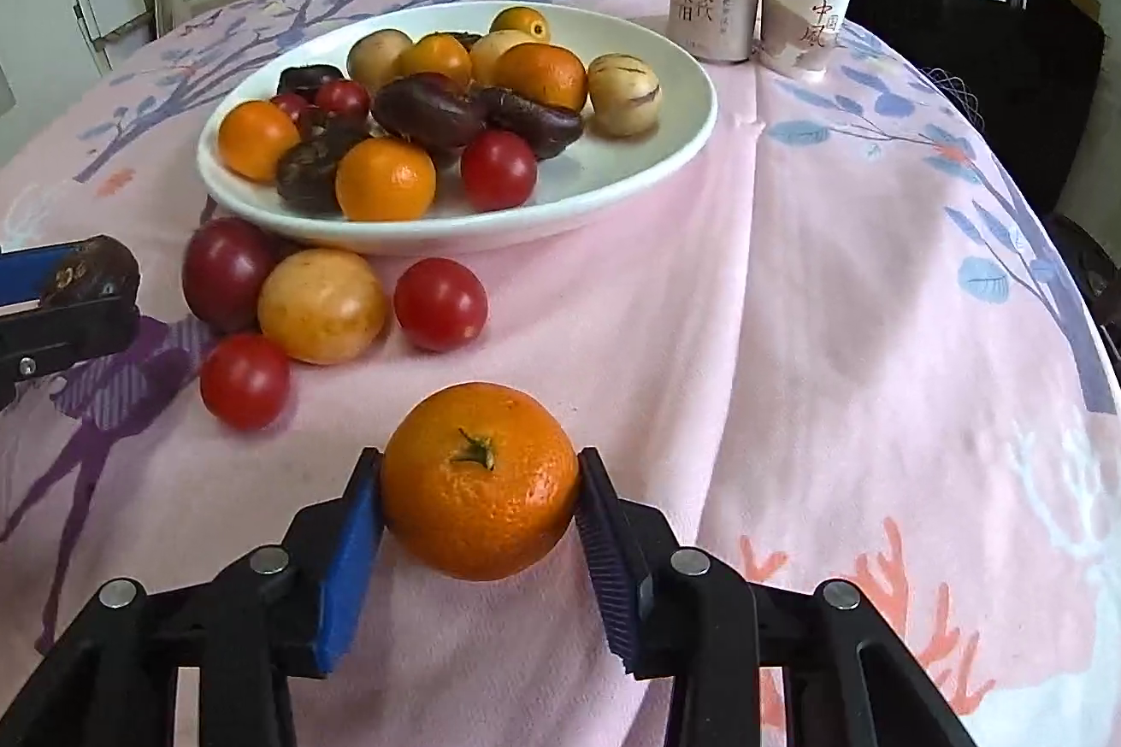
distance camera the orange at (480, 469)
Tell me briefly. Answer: Along the camera's viewing axis, the orange at (480, 469) is 3.9 inches out.
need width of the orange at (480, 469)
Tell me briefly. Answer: The estimated width of the orange at (480, 469) is 1.6 inches.
